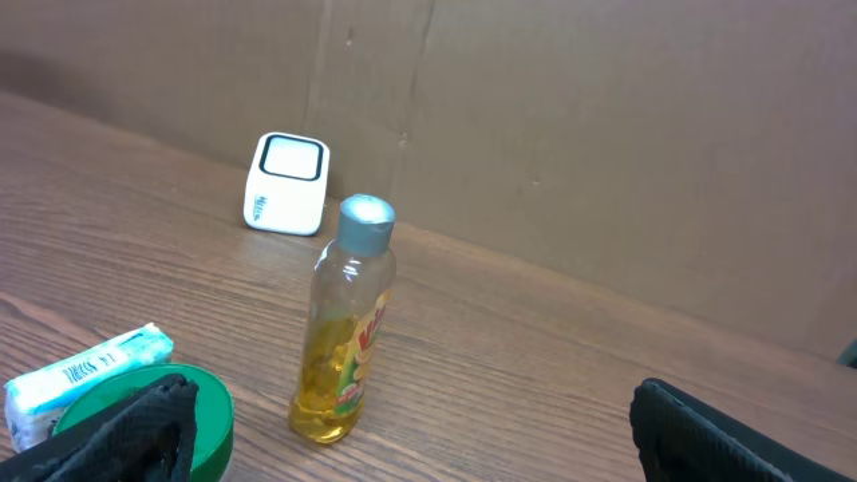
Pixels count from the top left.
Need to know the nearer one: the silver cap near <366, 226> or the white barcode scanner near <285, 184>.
The silver cap

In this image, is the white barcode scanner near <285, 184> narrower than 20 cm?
Yes

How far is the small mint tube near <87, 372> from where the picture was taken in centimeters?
23.2 cm

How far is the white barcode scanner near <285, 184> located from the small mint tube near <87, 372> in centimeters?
30.7 cm

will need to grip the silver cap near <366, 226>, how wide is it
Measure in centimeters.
2.9 cm

